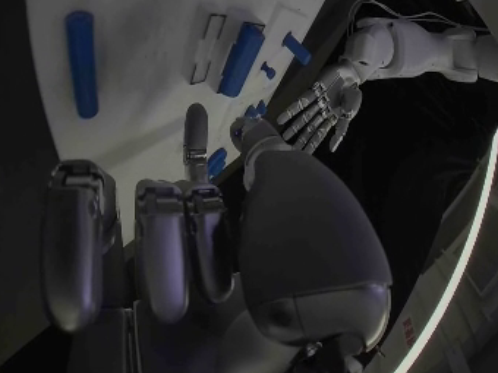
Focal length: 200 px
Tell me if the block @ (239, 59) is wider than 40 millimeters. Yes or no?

no

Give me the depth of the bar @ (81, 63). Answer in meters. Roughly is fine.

0.08 meters, roughly.

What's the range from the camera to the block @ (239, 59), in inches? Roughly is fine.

Looks like 7 inches.

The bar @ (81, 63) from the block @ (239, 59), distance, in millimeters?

Roughly 135 millimeters in a straight line.

